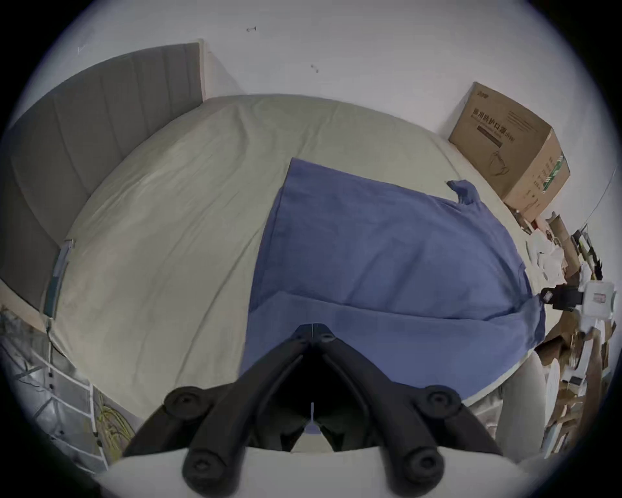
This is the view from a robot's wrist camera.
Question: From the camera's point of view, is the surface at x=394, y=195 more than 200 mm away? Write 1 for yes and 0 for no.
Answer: 1

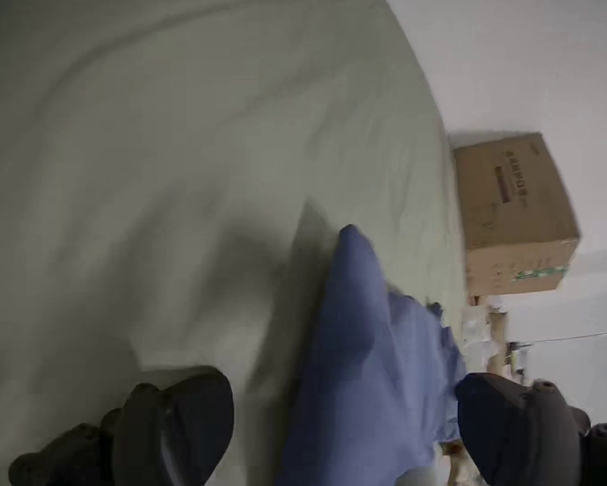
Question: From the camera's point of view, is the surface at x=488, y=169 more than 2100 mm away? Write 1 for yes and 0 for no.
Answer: 0

